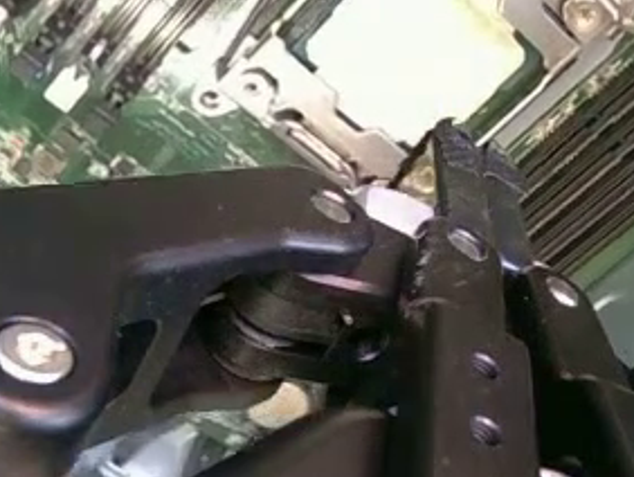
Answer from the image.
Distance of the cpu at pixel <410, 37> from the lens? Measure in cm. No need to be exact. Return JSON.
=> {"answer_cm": 21}
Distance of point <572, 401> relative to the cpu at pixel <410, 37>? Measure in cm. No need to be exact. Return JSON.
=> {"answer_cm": 13}
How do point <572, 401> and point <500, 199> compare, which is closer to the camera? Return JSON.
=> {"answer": "point <572, 401>"}
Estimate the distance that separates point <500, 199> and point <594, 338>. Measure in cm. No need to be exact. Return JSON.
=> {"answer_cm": 3}
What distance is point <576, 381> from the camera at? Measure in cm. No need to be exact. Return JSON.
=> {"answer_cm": 10}
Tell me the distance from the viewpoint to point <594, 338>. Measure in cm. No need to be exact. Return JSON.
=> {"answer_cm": 12}
